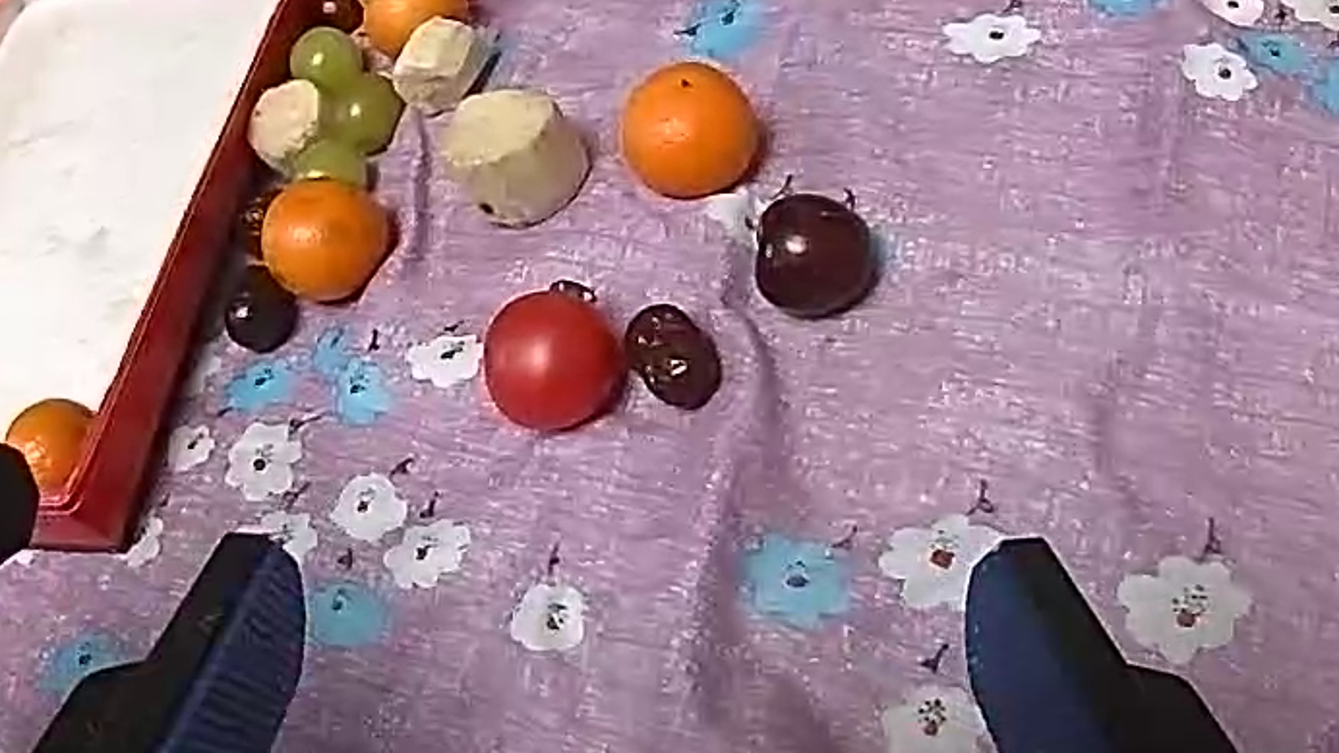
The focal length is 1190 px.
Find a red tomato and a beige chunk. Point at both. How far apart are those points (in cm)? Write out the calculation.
Red tomato: pixel (548, 357), depth ~ 27.0 cm
Beige chunk: pixel (515, 146), depth ~ 32.0 cm
Difference in the image plane ~ 5.3 cm
Depth difference = 32.0 - 27.0 = 5.0 cm
Distance = sqrt(difference in the image plane**2 + depth difference**2) = sqrt(5.3**2 + 5.0**2) = 7.3 cm
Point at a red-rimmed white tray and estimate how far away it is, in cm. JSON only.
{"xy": [31, 215], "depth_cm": 41.5}
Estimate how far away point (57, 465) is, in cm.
29.2
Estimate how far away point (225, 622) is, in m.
0.099
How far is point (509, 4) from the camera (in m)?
0.410
